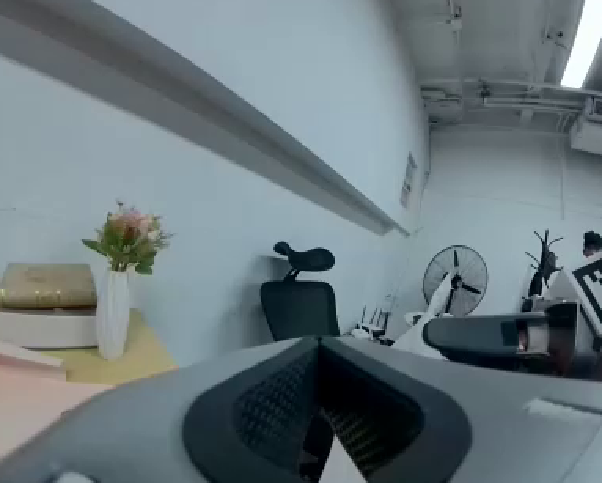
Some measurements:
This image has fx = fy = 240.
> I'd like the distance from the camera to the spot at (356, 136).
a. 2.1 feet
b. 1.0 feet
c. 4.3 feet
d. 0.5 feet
c.
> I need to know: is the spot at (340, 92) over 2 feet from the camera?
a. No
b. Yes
b.
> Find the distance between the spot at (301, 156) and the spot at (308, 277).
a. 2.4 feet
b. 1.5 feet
a.
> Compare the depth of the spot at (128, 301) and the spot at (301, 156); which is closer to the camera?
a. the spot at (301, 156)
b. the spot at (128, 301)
b.
